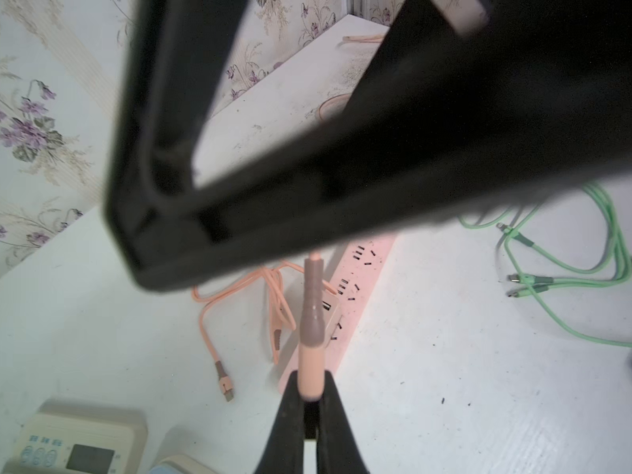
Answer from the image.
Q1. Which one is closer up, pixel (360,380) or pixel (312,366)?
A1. In the depth comparison of pixel (360,380) and pixel (312,366), the closer one is pixel (312,366).

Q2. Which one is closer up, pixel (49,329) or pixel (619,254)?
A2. In the depth comparison of pixel (49,329) and pixel (619,254), the closer one is pixel (619,254).

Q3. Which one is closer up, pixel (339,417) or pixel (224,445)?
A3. In the depth comparison of pixel (339,417) and pixel (224,445), the closer one is pixel (339,417).

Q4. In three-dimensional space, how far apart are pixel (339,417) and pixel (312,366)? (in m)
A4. The direct distance between pixel (339,417) and pixel (312,366) works out to 0.014 m.

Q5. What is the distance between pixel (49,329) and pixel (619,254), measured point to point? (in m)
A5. Pixel (49,329) and pixel (619,254) are 0.685 m apart.

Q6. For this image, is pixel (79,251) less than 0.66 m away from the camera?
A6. yes

